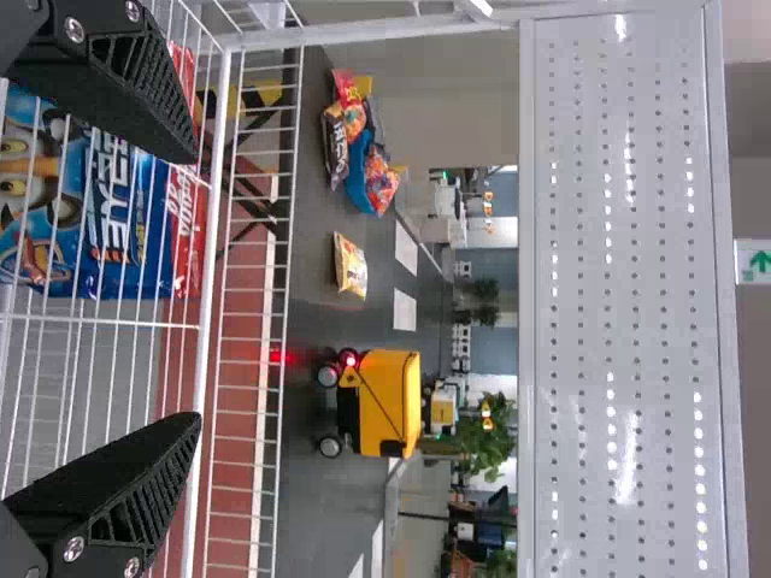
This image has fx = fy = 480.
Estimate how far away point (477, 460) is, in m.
7.936
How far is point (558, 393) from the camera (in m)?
0.450
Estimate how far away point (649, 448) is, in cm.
43.4
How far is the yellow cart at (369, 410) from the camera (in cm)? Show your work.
Physical size ~ 74.3 cm
Endpoints: (369, 352), (369, 455)
Apparent size = 455 - 352 = 103 px
Distance from the camera = focal length * physical size / apparent size = 480 * 74.3 / 103 = 346.3 cm
